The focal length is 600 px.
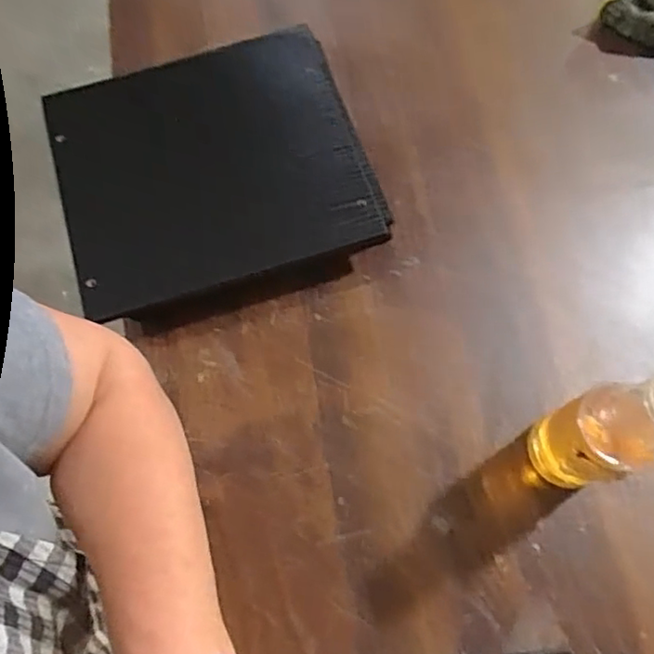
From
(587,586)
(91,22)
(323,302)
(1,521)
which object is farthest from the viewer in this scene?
(91,22)

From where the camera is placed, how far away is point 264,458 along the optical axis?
1.688ft

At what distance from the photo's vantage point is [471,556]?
0.49m

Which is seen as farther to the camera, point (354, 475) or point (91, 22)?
point (91, 22)

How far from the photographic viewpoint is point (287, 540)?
1.627 ft

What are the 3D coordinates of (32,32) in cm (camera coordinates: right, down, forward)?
(-82.2, -82.2, 168.8)

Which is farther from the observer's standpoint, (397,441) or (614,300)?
(614,300)

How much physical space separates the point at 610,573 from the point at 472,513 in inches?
4.54

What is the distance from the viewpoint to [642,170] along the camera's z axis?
61.0 centimetres

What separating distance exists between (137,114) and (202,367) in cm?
25.9

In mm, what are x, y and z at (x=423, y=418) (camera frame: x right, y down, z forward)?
(84, 80, 527)

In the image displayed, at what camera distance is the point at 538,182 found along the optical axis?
1.976 ft

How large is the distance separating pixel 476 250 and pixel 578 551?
27.6 centimetres

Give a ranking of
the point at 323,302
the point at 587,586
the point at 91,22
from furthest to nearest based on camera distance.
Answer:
the point at 91,22
the point at 323,302
the point at 587,586

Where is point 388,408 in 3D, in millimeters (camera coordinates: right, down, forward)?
(54, 71, 529)

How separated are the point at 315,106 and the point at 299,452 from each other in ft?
1.09

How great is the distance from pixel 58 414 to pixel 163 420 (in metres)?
0.06

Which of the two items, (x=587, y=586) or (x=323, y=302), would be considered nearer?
(x=587, y=586)

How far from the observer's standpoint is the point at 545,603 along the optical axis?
47.4 centimetres

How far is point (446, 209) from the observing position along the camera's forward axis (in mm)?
600

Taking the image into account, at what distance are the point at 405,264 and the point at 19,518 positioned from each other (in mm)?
391

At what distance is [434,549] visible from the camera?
0.49m

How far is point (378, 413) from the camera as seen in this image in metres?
0.53
